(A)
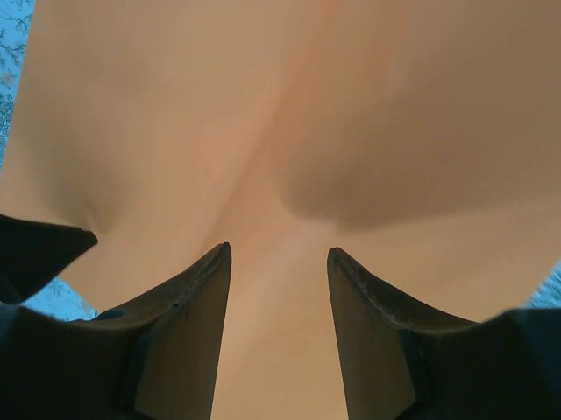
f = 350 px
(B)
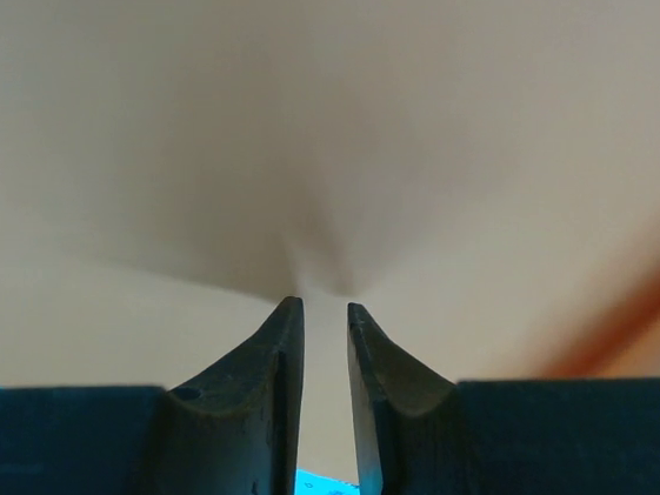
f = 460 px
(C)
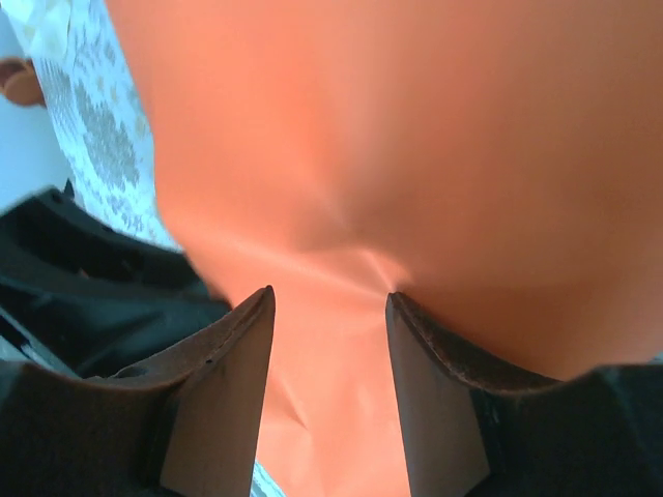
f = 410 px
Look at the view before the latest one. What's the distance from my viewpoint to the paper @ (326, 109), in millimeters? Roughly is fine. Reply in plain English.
Its depth is about 126 millimeters.
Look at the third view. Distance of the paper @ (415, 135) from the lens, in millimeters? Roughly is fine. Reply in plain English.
Roughly 119 millimeters from the viewpoint.
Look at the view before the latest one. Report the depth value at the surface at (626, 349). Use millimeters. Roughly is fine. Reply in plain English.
The depth is 217 millimeters.
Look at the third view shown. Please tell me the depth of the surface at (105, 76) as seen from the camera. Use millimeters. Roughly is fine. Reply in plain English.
316 millimeters or so.
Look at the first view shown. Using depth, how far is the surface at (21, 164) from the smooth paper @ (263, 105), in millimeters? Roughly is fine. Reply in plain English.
Best guess: 273 millimeters.
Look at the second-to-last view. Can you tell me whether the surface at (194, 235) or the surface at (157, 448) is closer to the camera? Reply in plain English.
The surface at (157, 448) is closest.
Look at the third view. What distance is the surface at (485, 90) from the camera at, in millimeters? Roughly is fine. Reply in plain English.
About 103 millimeters from the camera.
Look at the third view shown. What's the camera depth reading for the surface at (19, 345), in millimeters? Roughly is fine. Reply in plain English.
Maybe 196 millimeters.
